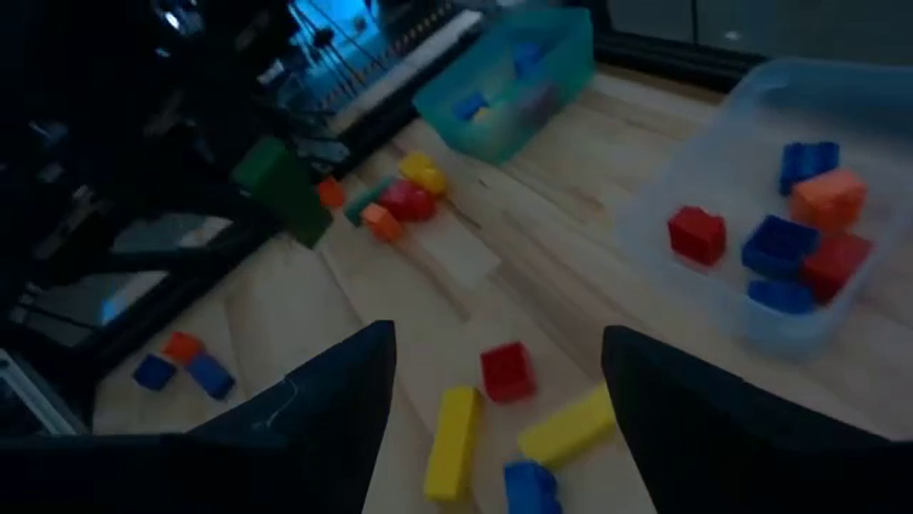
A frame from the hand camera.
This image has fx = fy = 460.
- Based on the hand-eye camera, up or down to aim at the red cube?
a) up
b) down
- b)
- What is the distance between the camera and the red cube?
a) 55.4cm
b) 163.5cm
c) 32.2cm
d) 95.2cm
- c)
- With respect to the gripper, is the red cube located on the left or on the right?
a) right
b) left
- a)
